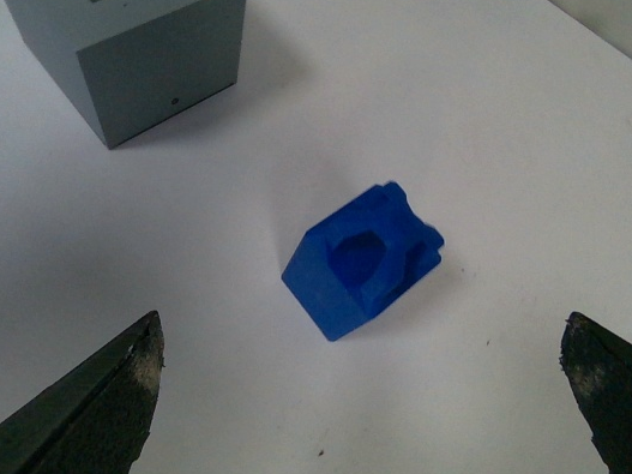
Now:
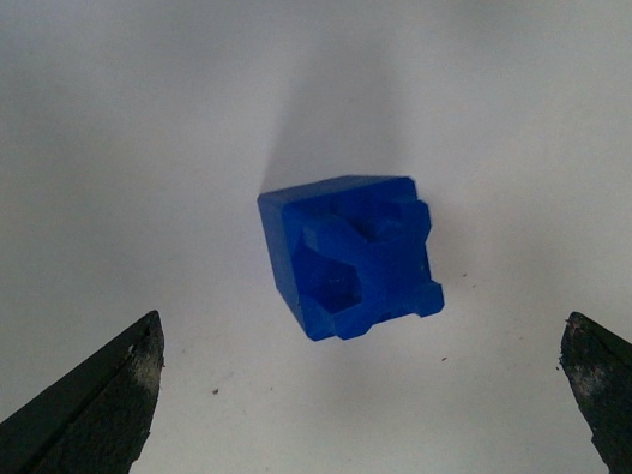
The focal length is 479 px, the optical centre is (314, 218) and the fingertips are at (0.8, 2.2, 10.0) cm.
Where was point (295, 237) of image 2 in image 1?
[324, 248]
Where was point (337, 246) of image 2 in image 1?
[355, 224]
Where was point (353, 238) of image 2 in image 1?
[364, 214]
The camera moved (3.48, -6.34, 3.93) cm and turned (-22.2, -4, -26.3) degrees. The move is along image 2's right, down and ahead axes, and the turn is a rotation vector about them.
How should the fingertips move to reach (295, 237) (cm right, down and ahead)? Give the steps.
In image 1: (324, 248)
Lens distortion: small
Without the rotation = (324, 248) rotated by (22.2, 4, 26.3) degrees = (387, 73)
Parallax in y = 73 - 237 = -164 px
Pixels from centre = 73 - 218 = -145 px
Depth = (focal length * move down - pixels from centre * move ahead) / parallax = (479 * (-6.34) - (-145) * 3.93) / (-164) = (-3036.86 - (-569.85)) / (-164) = -2467.01 / (-164) = 15.0 cm
Right of the camera = (x - centre x) * depth / focal length = (295 - 314) * 15.0 / 479 = -0.6 cm
Down from the camera = (y - centre y) * depth / focal length = (237 - 218) * 15.0 / 479 = 0.6 cm
From the fingertips = (right, down, depth) - fingertips = (-0.6, 0.6, 15.0) - (0.8, 2.2, 10.0) = (-1.4, -1.6, 5.0) cm
Is that point where the fingertips would close? no
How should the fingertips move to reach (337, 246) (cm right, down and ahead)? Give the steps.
In image 1: (355, 224)
Lens distortion: small
Without the rotation = (355, 224) rotated by (22.2, 4, 26.3) degrees = (429, 64)
Parallax in y = 64 - 246 = -182 px
Pixels from centre = 64 - 218 = -154 px
Depth = (focal length * move down - pixels from centre * move ahead) / parallax = (479 * (-6.34) - (-154) * 3.93) / (-182) = (-3036.86 - (-605.22)) / (-182) = -2431.64 / (-182) = 13.4 cm
Right of the camera = (x - centre x) * depth / focal length = (337 - 314) * 13.4 / 479 = 0.6 cm
Down from the camera = (y - centre y) * depth / focal length = (246 - 218) * 13.4 / 479 = 0.8 cm
From the fingertips = (right, down, depth) - fingertips = (0.6, 0.8, 13.4) - (0.8, 2.2, 10.0) = (-0.2, -1.4, 3.4) cm
Is that point where the fingertips would close? no
